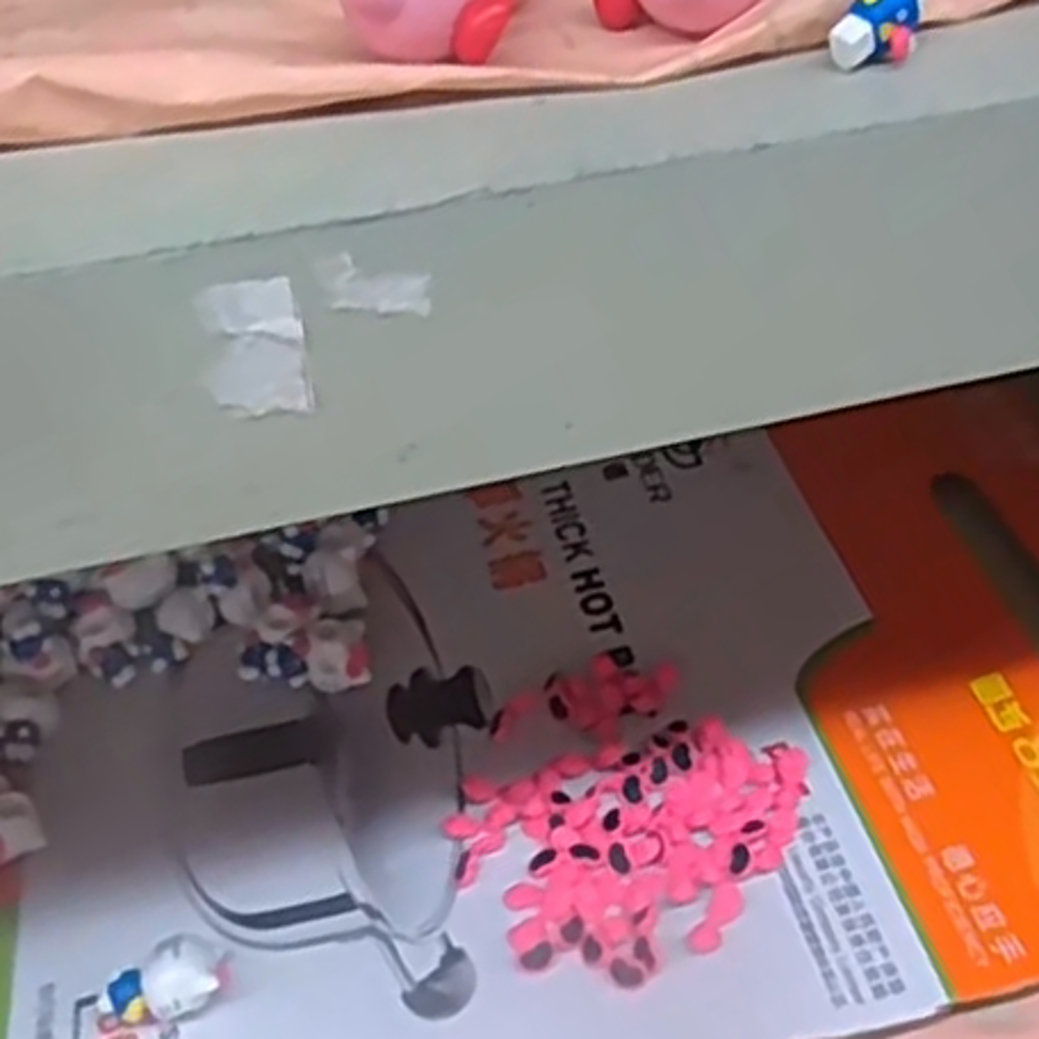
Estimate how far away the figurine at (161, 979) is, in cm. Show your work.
Edge pixels: (116, 1020), (220, 949)
True size: about 3.7 cm
Size in the image = sqrt((220 - 116)^2 + (1020 - 949)^2) = 126 px
Focal length: about 1450 px
Distance = focal length * true size / size in the image = 1450 * 3.7 / 126 = 42.6 cm
